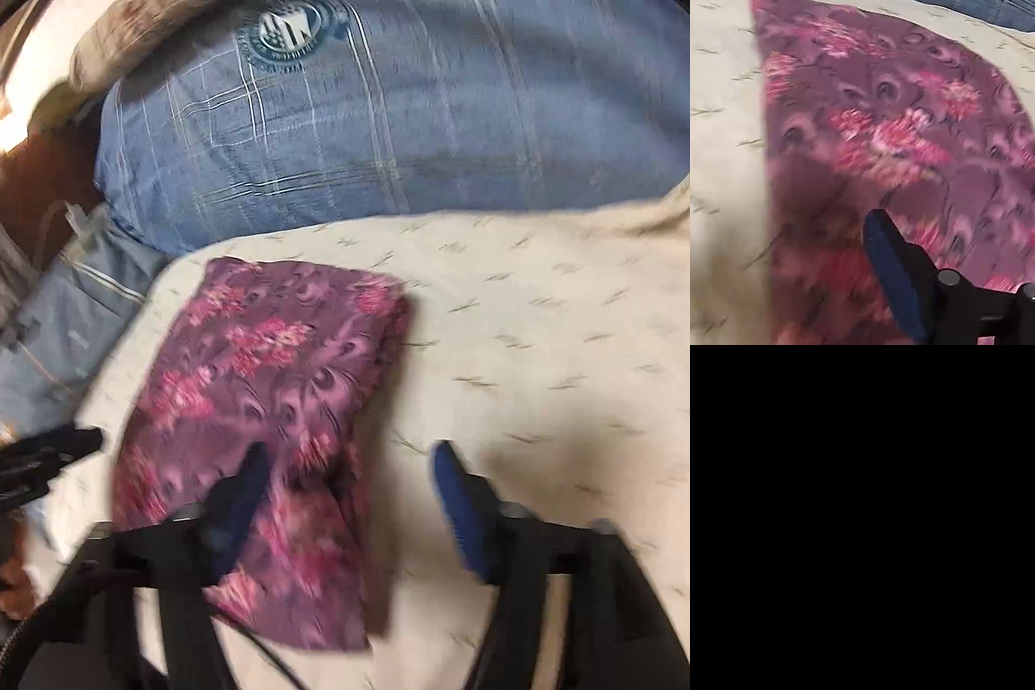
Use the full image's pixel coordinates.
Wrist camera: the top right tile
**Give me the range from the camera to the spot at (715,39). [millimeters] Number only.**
244

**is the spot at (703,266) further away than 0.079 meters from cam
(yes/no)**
yes

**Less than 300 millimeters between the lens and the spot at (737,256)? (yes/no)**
yes

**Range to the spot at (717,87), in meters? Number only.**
0.216

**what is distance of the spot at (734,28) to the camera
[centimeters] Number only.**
25.9

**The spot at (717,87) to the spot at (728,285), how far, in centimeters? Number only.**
14.9

